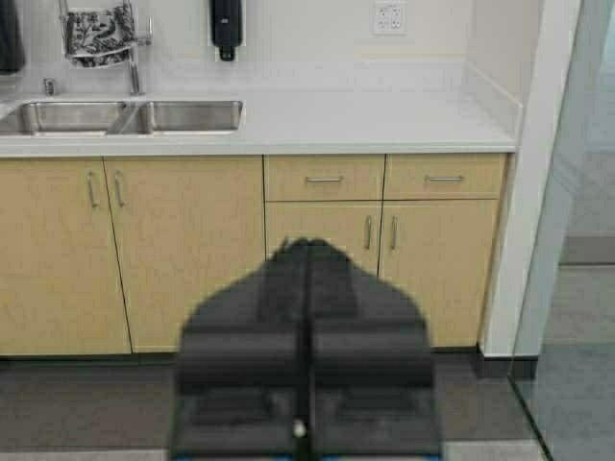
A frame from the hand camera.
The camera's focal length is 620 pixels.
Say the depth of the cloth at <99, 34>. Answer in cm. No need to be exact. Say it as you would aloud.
One hundred eighty-four centimetres
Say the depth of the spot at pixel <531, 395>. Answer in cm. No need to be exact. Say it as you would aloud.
One hundred eighty-three centimetres
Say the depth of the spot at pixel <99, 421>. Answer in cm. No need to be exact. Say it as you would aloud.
One hundred seventy-six centimetres
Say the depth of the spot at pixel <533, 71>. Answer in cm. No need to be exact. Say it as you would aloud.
One hundred fifty-six centimetres
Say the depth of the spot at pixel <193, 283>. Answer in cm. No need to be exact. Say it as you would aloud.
One hundred seventy-eight centimetres
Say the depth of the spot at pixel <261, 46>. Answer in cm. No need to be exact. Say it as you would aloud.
Two hundred one centimetres
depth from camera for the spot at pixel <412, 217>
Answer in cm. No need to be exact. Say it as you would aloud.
One hundred seventy-two centimetres
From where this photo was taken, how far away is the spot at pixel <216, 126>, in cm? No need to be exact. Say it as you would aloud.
Two hundred centimetres
